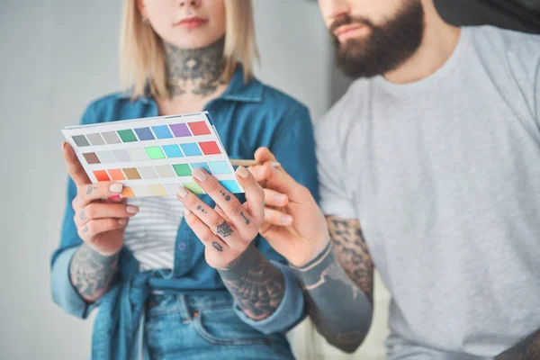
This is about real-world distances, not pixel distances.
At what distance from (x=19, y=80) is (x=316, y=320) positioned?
2.47 feet

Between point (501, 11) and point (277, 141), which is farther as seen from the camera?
point (277, 141)

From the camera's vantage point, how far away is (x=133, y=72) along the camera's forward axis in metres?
1.08

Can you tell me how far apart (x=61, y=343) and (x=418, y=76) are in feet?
2.76

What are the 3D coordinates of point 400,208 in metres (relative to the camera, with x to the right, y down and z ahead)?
(0.23, 0.05, 0.94)

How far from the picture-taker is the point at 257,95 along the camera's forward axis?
104cm

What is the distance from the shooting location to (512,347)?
0.82m

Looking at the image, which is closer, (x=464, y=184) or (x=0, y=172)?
(x=464, y=184)

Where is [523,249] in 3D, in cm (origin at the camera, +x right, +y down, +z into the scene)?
(39, 11, 81)

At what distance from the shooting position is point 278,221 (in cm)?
85

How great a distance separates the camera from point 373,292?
1.00 metres

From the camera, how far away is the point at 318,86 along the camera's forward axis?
111 cm

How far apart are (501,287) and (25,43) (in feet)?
3.24

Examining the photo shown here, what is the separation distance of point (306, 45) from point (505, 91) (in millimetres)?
412

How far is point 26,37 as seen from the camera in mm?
1074

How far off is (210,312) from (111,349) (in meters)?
0.18

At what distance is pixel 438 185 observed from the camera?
893 millimetres

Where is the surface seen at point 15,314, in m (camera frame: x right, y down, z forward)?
(-0.49, 0.26, 1.03)

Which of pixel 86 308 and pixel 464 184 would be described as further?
pixel 86 308

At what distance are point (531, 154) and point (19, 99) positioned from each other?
95 cm

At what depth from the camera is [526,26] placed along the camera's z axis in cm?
85
